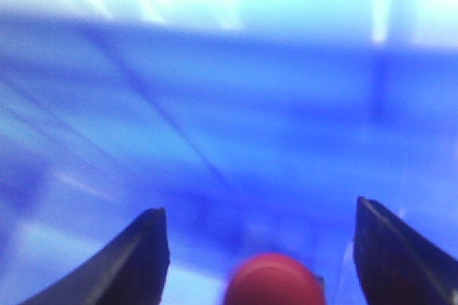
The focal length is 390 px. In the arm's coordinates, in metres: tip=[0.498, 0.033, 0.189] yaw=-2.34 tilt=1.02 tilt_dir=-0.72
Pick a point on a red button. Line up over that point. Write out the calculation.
Red button: pixel (272, 292)
Spot straight below the gripper: (272, 276)
Gap right in the image ≈ -0.001 m
Gap up in the image ≈ -0.005 m
Image right, in the arm's axes = (cos(yaw), sin(yaw)) = (cos(-2.34), sin(-2.34)) = (-0.696, -0.718)
Image up, in the arm's axes = (-sin(yaw), cos(yaw)) = (0.718, -0.696)
Move = gap right × image right + gap up × image up = -0.001 × (-0.696, -0.718) + (-0.005) × (0.718, -0.696) = (-0.003, 0.004) m
Target = tip + move = (0.498, 0.033) + (-0.003, 0.004) = (0.495, 0.037) m
Distance to move = √((-0.003)² + 0.004²) = 0.005 m
Lined up already (within 0.02 m)? 0.005 < 0.02, so yes
